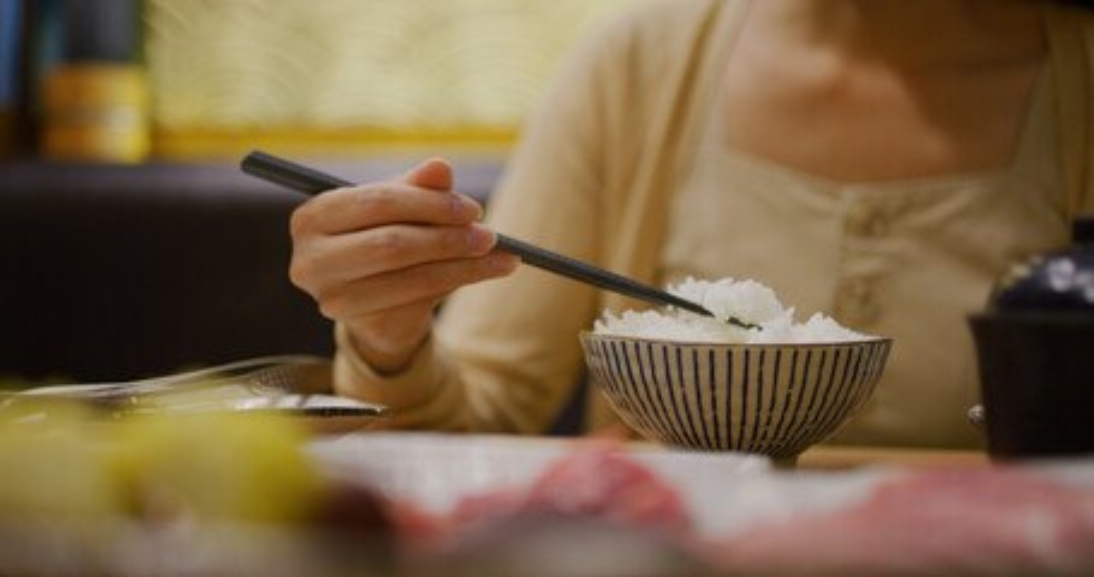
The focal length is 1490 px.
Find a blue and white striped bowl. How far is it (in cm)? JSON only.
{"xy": [736, 390], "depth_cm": 54.2}
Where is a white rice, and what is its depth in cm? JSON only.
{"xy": [724, 308], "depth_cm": 59.6}
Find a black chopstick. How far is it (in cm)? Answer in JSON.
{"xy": [506, 244], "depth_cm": 61.8}
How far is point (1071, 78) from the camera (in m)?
0.914
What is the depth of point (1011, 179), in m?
0.894
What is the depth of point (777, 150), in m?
0.923
